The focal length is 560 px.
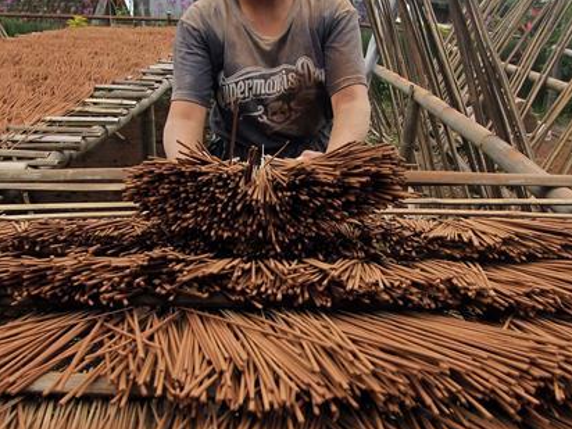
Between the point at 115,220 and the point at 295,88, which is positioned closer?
the point at 115,220

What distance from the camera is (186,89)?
180 cm

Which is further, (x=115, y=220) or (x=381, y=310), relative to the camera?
(x=115, y=220)

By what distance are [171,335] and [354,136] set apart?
101cm

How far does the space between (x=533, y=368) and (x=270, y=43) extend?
54.9 inches

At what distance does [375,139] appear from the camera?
5218mm

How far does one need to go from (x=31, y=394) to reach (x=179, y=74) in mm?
1247

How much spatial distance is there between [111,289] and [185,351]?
200mm

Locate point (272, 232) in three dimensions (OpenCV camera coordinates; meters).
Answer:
(-0.02, 0.04, 1.01)

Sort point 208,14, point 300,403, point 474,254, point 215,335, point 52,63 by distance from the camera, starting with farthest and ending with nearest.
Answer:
point 52,63 → point 208,14 → point 474,254 → point 215,335 → point 300,403

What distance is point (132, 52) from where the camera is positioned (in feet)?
19.4

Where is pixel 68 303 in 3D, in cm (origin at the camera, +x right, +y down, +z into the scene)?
(-37, 15, 95)

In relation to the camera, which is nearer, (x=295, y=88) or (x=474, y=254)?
(x=474, y=254)

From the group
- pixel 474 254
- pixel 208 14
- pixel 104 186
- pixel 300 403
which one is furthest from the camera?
pixel 208 14

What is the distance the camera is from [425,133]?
344cm

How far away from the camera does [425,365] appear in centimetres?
73

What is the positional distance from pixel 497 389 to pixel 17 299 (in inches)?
29.7

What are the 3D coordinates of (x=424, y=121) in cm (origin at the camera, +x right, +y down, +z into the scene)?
(85, -56, 347)

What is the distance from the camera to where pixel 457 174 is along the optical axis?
1.51 m

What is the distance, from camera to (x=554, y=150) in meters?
2.59

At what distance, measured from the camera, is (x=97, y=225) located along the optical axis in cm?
112

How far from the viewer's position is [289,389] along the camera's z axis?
71 cm

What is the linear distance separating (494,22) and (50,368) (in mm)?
5327
